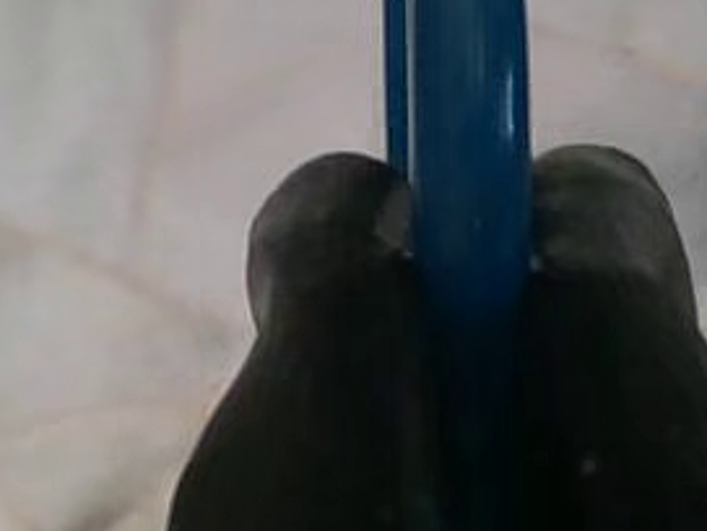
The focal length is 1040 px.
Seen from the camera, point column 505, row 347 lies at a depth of 0.08 m.
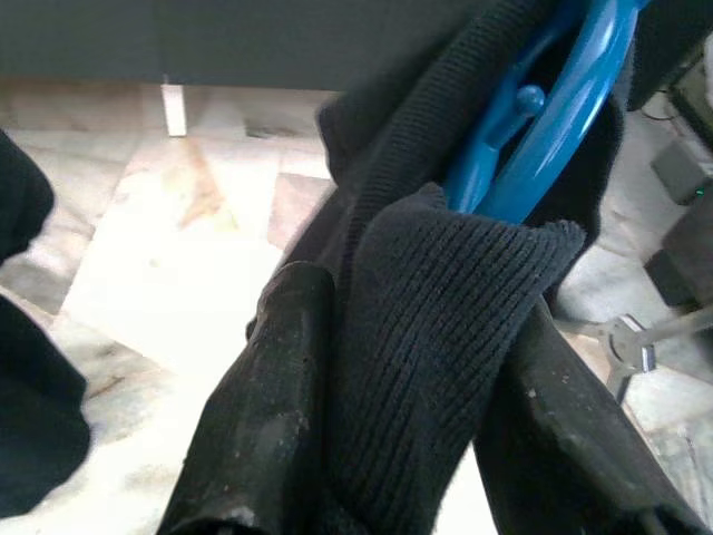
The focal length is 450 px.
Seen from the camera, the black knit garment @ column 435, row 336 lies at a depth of 0.06 m.
